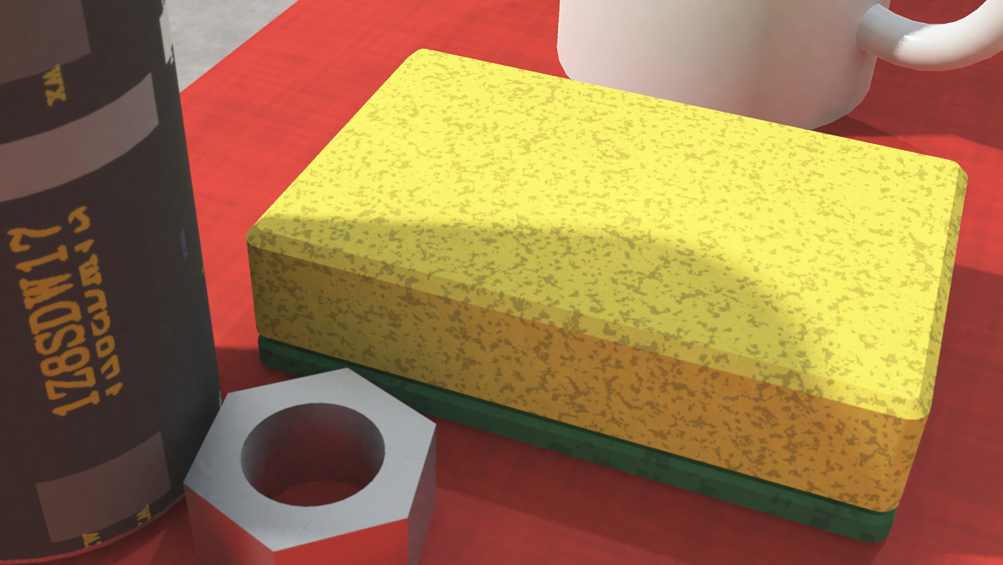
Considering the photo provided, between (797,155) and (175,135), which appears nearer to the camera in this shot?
(175,135)

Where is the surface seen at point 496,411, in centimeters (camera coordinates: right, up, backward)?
(-0.1, -2.1, -20.9)

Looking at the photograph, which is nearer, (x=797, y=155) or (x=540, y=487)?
(x=540, y=487)

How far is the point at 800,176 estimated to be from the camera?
8.81 inches

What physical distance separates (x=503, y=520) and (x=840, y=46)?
0.142 m

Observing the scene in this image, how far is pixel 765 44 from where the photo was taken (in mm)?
274

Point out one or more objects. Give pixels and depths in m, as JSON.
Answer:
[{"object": "nut", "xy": [309, 449], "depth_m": 0.198}]

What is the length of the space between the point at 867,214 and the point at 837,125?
84mm

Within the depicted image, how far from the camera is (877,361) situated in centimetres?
18.6

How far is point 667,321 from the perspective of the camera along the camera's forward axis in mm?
191

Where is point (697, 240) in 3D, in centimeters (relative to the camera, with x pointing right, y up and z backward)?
(3.2, 0.7, -20.8)

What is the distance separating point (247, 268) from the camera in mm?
245

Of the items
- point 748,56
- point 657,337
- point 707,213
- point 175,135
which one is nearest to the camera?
point 175,135

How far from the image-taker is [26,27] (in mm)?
138

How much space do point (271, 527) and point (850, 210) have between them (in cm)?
10.9

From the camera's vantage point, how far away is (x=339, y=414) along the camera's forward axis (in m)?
0.194

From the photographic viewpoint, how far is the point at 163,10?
0.161m
